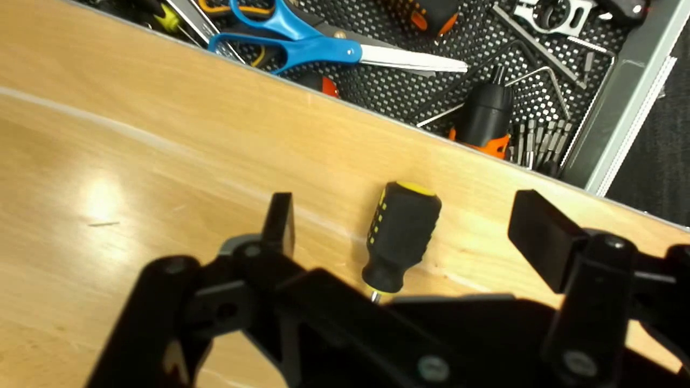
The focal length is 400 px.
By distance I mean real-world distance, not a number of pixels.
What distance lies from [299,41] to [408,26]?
102 millimetres

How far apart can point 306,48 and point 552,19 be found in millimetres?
222

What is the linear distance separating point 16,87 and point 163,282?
0.256 metres

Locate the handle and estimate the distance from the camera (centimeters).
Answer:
(404, 231), 24.4 centimeters

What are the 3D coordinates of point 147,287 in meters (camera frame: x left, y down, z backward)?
(0.046, 0.021, -0.092)

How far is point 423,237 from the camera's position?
0.246 metres

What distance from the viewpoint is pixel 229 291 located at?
0.099 m

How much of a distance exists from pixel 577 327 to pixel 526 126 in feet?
1.136

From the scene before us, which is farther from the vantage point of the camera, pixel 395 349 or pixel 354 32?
pixel 354 32

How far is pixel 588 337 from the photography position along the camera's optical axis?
72 millimetres

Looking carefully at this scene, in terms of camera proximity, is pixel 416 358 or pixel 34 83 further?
pixel 34 83

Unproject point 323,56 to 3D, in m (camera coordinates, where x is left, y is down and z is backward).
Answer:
(0.022, -0.125, -0.354)

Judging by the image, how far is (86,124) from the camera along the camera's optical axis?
0.261 meters

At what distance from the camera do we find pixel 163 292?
90mm

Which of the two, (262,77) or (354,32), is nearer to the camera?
(262,77)

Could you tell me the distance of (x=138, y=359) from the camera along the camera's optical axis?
72 mm

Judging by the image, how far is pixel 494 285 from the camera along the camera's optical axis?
269 mm

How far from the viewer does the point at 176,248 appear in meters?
0.272
